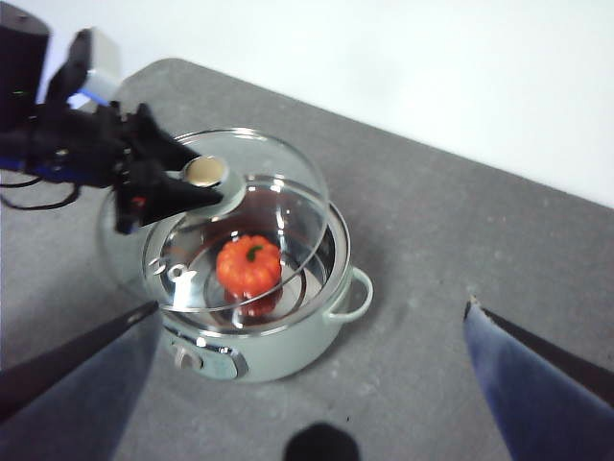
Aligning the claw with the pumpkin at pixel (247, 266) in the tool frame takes 0.079 m left and 0.156 m down.
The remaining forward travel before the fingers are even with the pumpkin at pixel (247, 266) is 0.350 m.
